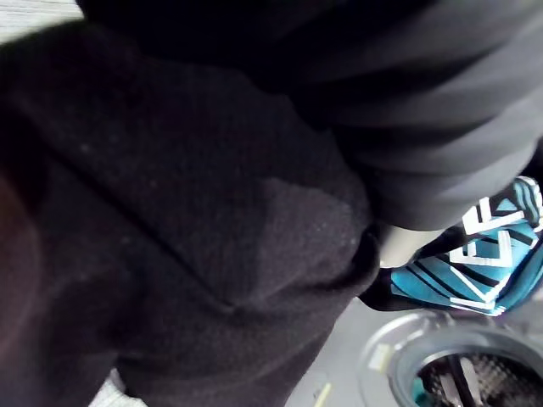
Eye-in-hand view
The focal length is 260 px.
**What's the depth of pixel 439,184 in this frame in inches?**
It's about 2.8 inches away.

**What is the depth value of pixel 271,289 in inches?**
3.1 inches, roughly.

**closer to camera: pixel 457,185 or pixel 349,287?**
Should be pixel 457,185.

**Estimate depth: pixel 97,146. Report lengths in inches.**
Its depth is about 2.3 inches.

**Straight-line distance, pixel 425,167 to pixel 439,184 in inches?**
Straight line: 0.4 inches.

**Checking: how far is pixel 425,167 from my camera right now in inches?**
Pixel 425,167 sits about 2.6 inches away.

**What's the camera depth reading for pixel 66,342 in inches?**
I'd say 2.7 inches.

